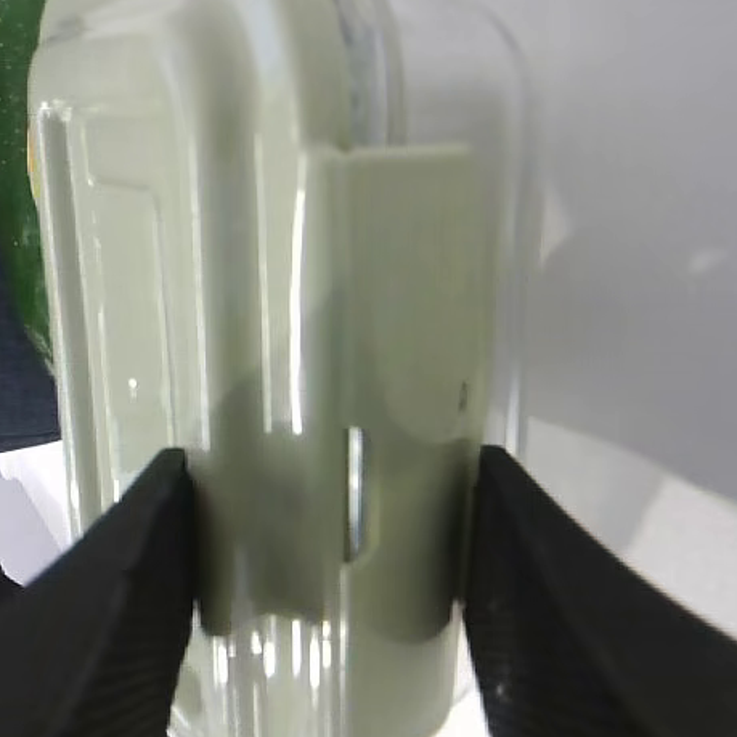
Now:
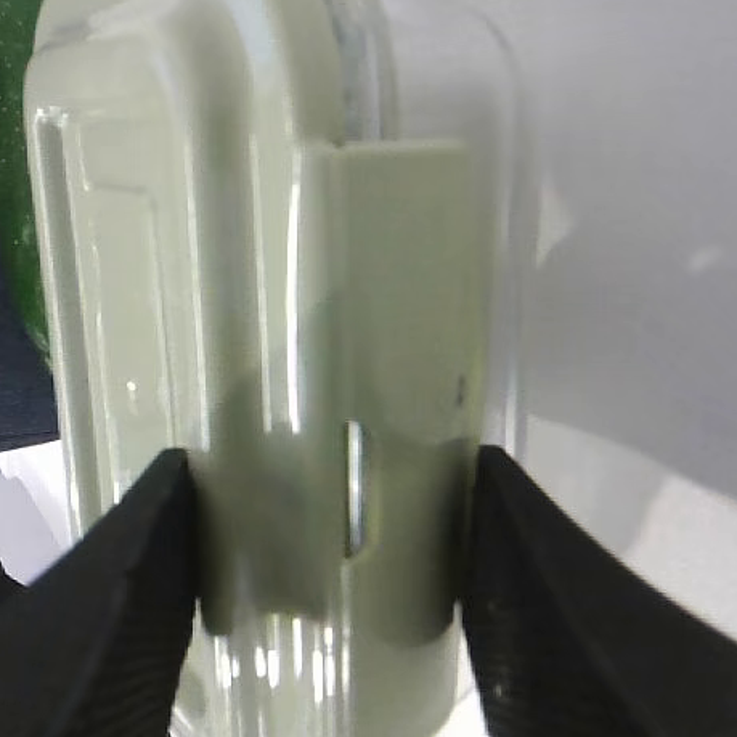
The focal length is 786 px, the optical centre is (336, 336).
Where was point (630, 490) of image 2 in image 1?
[628, 492]
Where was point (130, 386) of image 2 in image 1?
[131, 386]
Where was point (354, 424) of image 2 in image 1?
[354, 428]
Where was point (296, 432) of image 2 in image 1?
[296, 433]
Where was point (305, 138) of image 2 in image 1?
[311, 143]
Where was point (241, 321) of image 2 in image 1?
[245, 325]
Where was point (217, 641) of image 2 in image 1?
[215, 641]
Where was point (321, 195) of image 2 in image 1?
[325, 200]
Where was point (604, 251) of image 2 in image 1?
[603, 255]
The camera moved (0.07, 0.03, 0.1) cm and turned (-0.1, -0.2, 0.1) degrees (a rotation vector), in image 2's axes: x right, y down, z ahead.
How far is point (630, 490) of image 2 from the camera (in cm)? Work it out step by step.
In image 1: (628, 492)
Lens distortion: small
With the camera's turn undone = (628, 492) rotated by (0.1, 0.2, -0.1) degrees = (631, 490)
Shift in x = 631 - 630 = 1 px, too small to triangulate
Estimated depth ≈ 13.5 cm
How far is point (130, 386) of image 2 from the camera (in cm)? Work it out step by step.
In image 1: (131, 386)
Lens distortion: small
With the camera's turn undone = (131, 386) rotated by (0.1, 0.2, -0.1) degrees = (134, 385)
Shift in x = 134 - 130 = 4 px, too small to triangulate
Estimated depth ≈ 13.6 cm
